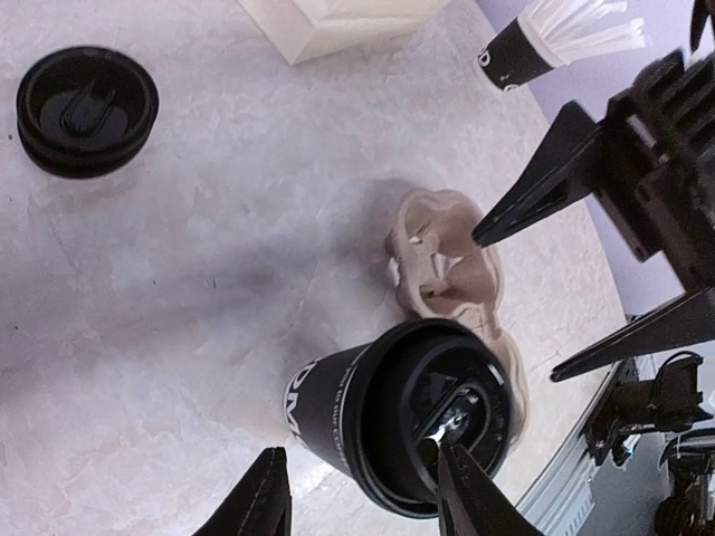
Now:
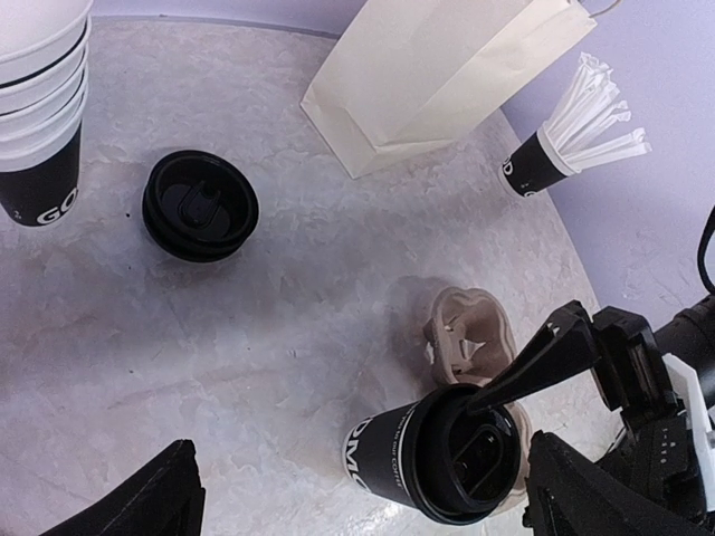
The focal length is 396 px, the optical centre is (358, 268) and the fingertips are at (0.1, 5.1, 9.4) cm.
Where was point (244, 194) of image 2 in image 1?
[141, 87]
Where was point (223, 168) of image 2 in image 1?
[115, 60]
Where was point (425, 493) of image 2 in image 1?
[374, 473]
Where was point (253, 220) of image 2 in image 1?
[151, 115]
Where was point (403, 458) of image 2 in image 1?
[345, 431]
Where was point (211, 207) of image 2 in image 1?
[103, 109]
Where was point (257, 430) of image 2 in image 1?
[171, 386]
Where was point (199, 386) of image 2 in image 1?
[95, 337]
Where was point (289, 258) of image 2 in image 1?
[207, 162]
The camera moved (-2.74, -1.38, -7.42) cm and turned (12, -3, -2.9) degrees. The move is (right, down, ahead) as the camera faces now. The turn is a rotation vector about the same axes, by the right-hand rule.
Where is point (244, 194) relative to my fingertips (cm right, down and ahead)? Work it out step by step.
In image 1: (141, 87)
Lens distortion: too large to triangulate
Depth ≈ 30.1 cm
Right of the camera ≈ -9.1 cm
Down from the camera ≈ -5.9 cm
Offset = (right, down, depth) - fingertips = (-9.1, -5.9, 30.1) - (0.1, 5.1, 9.4) = (-9.2, -11.0, 20.7) cm
Would closing now pinch that exact spot? no
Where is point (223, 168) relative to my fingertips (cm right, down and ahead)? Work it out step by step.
In image 1: (115, 60)
Lens distortion: too large to triangulate
Depth ≈ 29.8 cm
Right of the camera ≈ -10.8 cm
Down from the camera ≈ -8.1 cm
Offset = (right, down, depth) - fingertips = (-10.8, -8.1, 29.8) - (0.1, 5.1, 9.4) = (-10.9, -13.2, 20.4) cm
Would closing now pinch that exact spot? no
